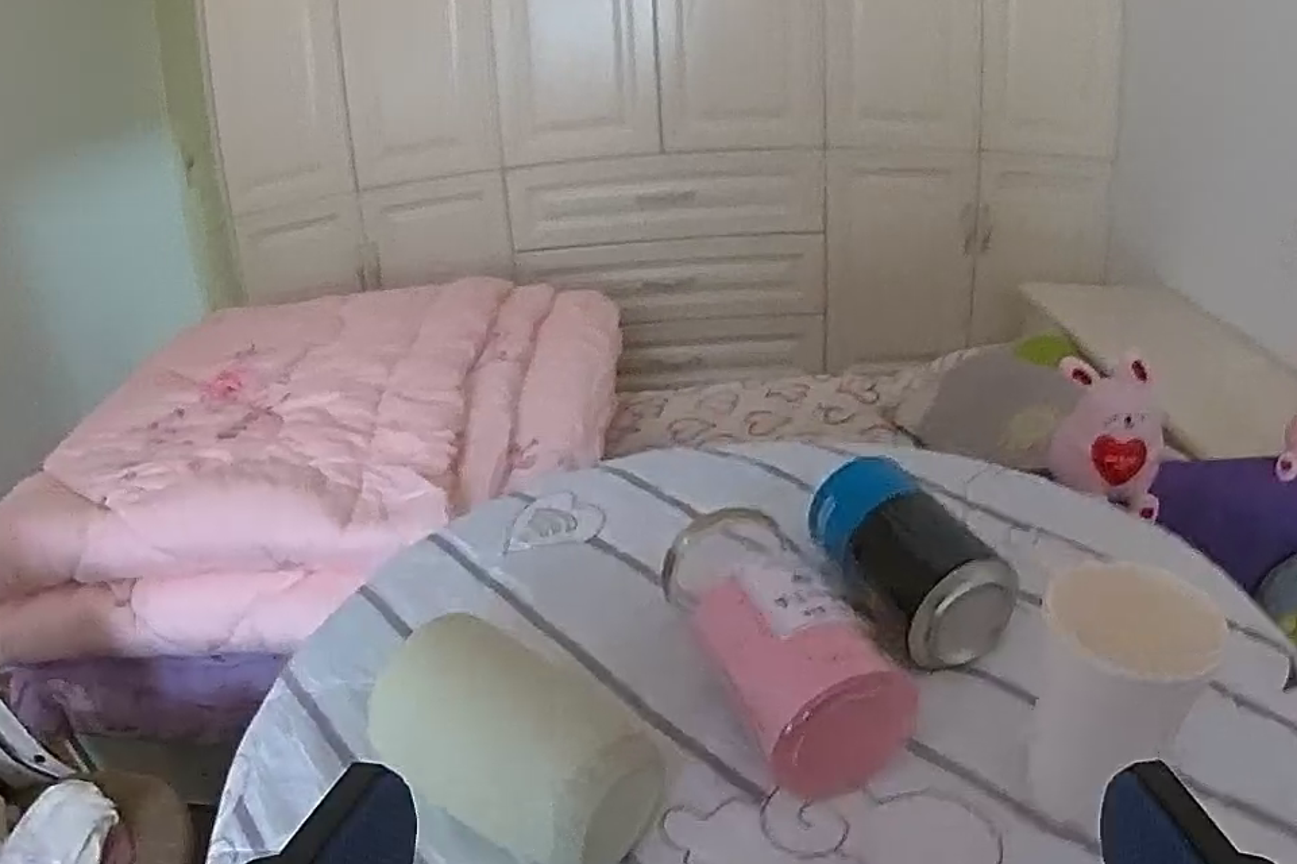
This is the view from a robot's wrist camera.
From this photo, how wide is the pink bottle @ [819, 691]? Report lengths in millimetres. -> roughly 61 mm
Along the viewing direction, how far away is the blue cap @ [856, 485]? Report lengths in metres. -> Maybe 0.443 m.
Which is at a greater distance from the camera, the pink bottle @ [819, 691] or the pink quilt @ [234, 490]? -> Probably the pink quilt.
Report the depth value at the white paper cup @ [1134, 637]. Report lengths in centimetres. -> 28.7 cm or so.
